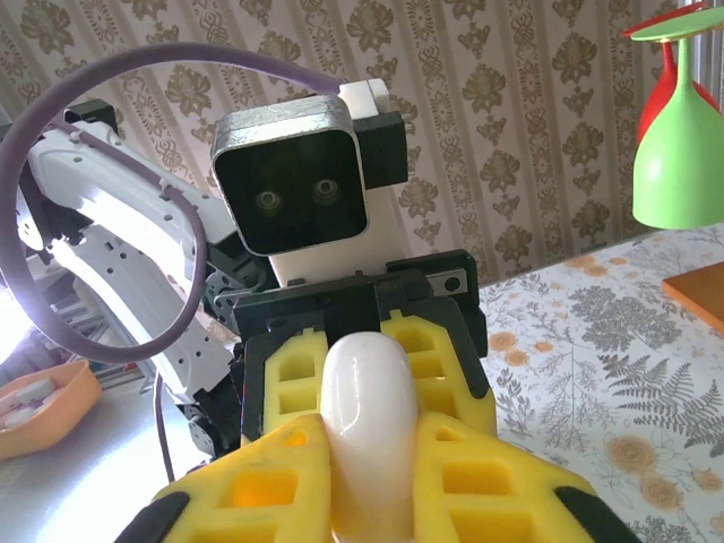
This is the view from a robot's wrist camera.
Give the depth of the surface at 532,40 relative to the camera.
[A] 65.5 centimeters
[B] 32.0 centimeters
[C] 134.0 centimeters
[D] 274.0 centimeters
[A]
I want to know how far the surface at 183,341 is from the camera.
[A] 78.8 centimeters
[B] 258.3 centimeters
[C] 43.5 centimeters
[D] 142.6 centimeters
[C]
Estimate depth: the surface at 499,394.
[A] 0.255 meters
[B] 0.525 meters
[B]
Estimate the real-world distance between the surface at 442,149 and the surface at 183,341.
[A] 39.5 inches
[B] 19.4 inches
[B]
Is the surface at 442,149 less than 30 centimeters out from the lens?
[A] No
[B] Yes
[A]
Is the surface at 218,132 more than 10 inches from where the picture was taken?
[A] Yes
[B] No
[B]
